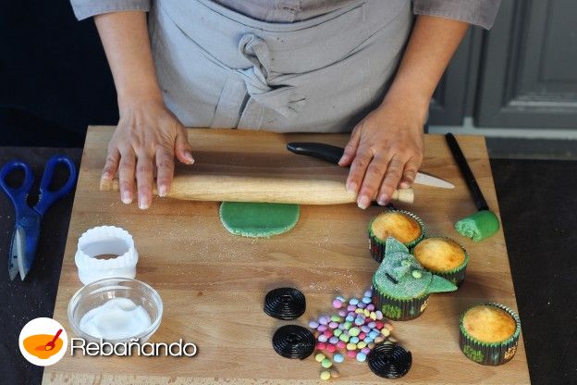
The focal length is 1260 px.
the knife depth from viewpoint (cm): 162
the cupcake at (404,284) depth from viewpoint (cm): 138
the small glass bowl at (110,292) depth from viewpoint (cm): 141
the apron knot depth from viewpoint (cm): 164
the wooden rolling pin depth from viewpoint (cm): 151
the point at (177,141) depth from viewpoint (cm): 159
